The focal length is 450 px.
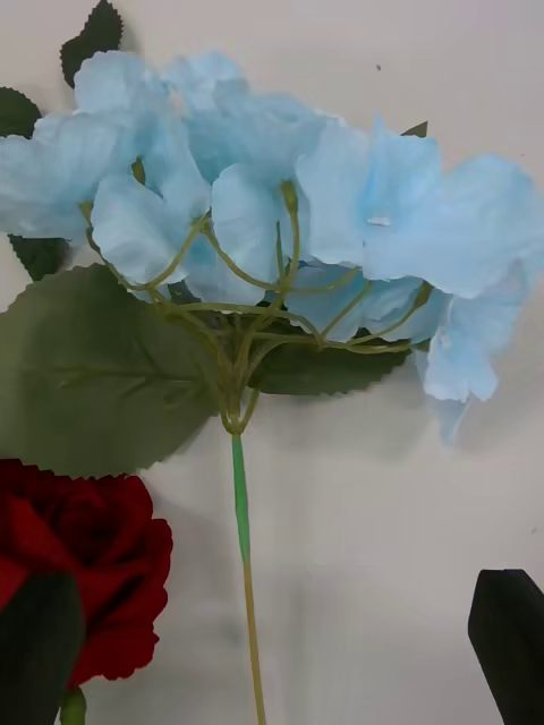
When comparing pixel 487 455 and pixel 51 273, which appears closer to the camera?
pixel 487 455

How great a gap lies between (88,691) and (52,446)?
0.338 ft

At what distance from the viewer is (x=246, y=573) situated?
6.77 inches

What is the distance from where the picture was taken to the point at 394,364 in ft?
0.568

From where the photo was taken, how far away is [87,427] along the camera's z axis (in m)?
0.187

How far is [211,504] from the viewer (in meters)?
0.181

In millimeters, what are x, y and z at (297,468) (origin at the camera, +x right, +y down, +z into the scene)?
(12, 41, 177)

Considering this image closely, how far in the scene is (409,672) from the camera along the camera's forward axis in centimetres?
16.8

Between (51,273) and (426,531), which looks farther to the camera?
(51,273)

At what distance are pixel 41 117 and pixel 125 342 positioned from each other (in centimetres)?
10.9

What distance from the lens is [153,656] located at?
0.593 feet

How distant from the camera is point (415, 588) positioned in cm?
16.9

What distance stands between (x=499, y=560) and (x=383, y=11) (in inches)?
8.79

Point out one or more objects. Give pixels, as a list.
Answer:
- rose [92,566]

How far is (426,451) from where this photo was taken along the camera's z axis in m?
0.171

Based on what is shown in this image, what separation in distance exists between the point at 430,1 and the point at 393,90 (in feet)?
0.127

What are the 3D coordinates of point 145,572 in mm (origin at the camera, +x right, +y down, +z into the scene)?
(-48, 82, 175)
